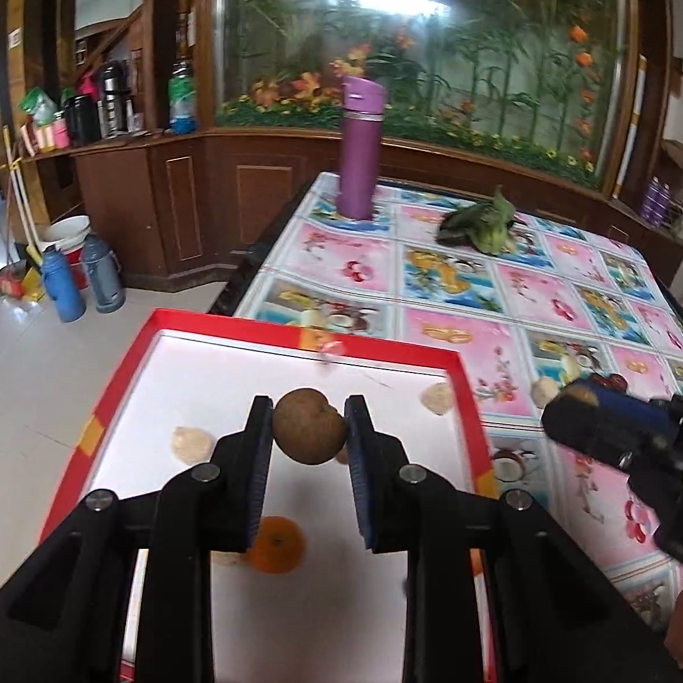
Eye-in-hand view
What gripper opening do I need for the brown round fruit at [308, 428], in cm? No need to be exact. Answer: It measures about 2 cm.
